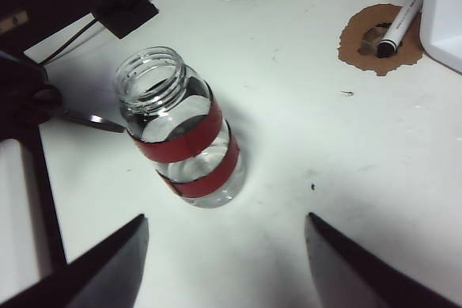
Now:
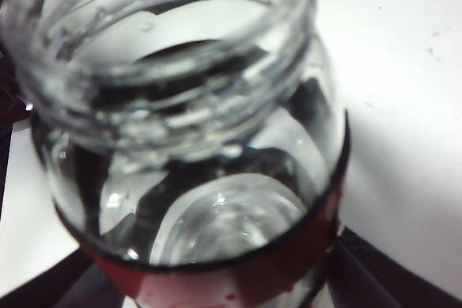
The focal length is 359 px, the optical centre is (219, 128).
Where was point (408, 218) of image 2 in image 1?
[261, 122]
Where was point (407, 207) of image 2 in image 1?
[261, 118]
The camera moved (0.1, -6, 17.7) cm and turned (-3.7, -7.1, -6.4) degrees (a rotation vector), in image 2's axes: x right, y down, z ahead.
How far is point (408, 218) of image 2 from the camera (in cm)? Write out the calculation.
In image 1: (261, 122)
Lens distortion: small
Without the rotation = (261, 122) rotated by (3.7, 7.1, 6.4) degrees = (309, 106)
Shift in y = 106 - 218 = -112 px
Pixels from centre = 106 - 128 = -22 px
Depth = (focal length × move down - pixels from centre × move ahead) / shift = (359 × (-6) - (-22) × 17.7) / (-112) = (-2154 - (-389.4)) / (-112) = -1764.6 / (-112) = 15.8 cm
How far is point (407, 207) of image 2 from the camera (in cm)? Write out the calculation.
In image 1: (261, 118)
Lens distortion: small
Without the rotation = (261, 118) rotated by (3.7, 7.1, 6.4) degrees = (309, 102)
Shift in y = 102 - 207 = -105 px
Pixels from centre = 102 - 128 = -26 px
Depth = (focal length × move down - pixels from centre × move ahead) / shift = (359 × (-6) - (-26) × 17.7) / (-105) = (-2154 - (-460.2)) / (-105) = -1693.8 / (-105) = 16.1 cm
